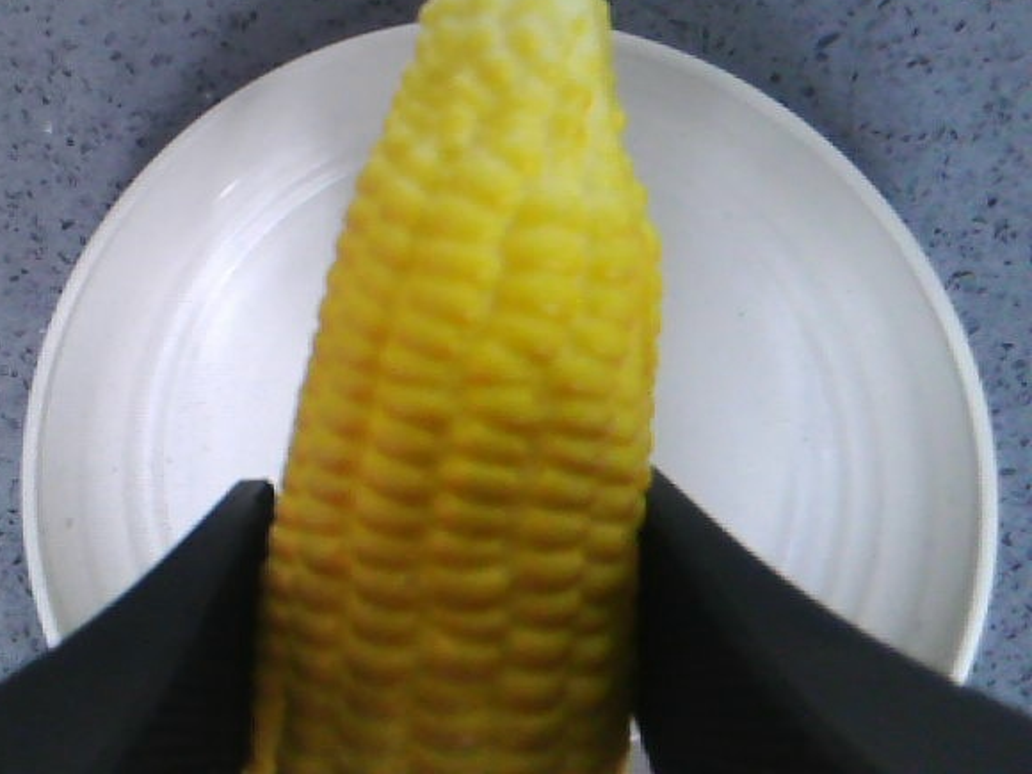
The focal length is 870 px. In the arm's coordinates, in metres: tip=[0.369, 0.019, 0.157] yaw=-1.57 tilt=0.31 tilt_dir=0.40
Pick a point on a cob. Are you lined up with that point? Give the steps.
Cob: at (445, 632)
Going straight down, the gripper lands at: (445, 522)
Gap right in the image ≈ 0.003 m
Gap up in the image ≈ 0.000 m
Image right, in the arm's axes = (cos(yaw), sin(yaw)) = (cos(-1.57), sin(-1.57)) = (0.001, -1.000)
Image up, in the arm's axes = (-sin(yaw), cos(yaw)) = (1.000, 0.001)
Move = gap right × image right + gap up × image up = 0.003 × (0.001, -1.000) + 0.000 × (1.000, 0.001) = (0.000, -0.003) m
Goal = tip + move = (0.369, 0.019) + (0.000, -0.003) = (0.369, 0.016) m
Distance to move = √(0.000² + (-0.003)²) = 0.003 m
Lined up (within 0.02 m)? 0.003 < 0.02, so yes
